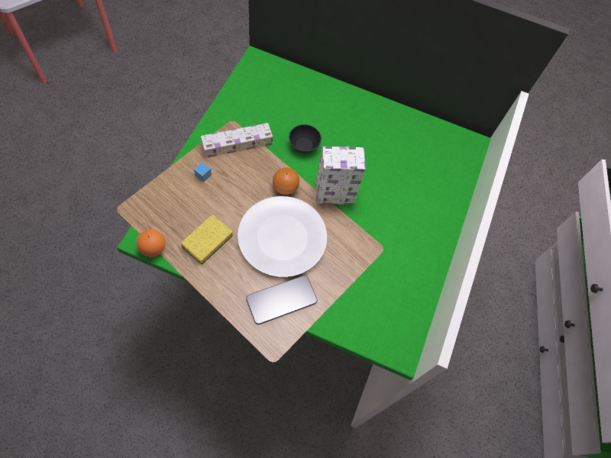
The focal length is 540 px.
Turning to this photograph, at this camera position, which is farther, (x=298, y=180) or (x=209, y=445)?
(x=209, y=445)

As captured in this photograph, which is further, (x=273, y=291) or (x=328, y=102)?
(x=328, y=102)

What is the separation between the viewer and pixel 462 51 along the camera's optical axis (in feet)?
4.514

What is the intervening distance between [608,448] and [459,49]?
1.377 m

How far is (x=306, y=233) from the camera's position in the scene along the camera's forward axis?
1.371 meters

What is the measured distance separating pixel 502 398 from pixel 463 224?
1055 millimetres

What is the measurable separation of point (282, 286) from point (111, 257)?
1.232m

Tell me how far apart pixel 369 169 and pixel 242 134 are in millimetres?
360

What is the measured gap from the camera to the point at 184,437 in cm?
197.8

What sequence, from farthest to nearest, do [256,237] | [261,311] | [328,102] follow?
1. [328,102]
2. [256,237]
3. [261,311]

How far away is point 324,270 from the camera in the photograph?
4.381ft

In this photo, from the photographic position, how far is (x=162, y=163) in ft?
8.157

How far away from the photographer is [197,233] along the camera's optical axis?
1.322 m

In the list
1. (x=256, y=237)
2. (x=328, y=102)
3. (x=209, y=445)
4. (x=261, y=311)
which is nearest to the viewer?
(x=261, y=311)

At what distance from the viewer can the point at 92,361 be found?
6.796 feet

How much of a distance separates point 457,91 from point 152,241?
916 mm

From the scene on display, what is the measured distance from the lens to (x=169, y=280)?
2240 mm

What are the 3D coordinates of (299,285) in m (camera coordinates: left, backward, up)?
(0.014, -1.303, -0.139)

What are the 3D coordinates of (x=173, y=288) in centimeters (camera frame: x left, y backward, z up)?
(54.8, -222.7, -24.6)

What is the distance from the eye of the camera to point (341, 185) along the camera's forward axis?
1.337 meters

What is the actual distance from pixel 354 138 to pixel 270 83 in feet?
1.001

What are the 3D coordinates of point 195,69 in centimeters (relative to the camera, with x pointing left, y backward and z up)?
(56.6, -274.8, 81.7)

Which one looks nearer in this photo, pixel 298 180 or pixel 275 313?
pixel 275 313
